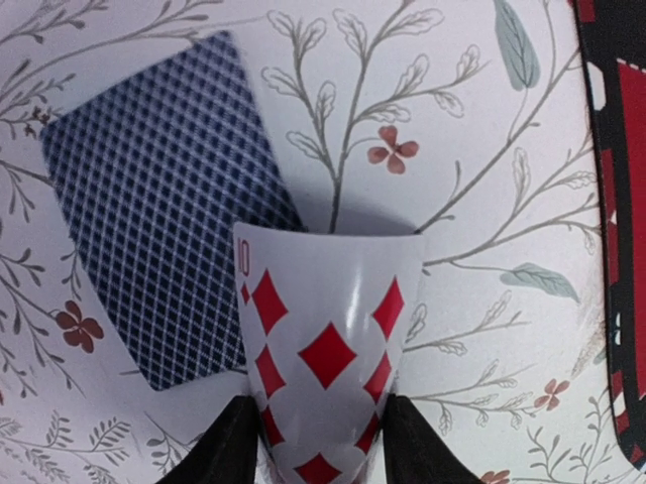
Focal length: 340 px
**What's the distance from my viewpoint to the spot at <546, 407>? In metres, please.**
0.096 metres

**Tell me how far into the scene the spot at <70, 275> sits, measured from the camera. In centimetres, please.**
8.7 centimetres

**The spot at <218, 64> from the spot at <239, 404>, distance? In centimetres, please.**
9.0 centimetres

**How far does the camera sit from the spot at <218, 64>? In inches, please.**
3.1 inches

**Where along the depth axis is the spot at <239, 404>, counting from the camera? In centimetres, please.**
8.4 centimetres

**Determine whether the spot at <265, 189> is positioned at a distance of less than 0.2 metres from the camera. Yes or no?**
yes

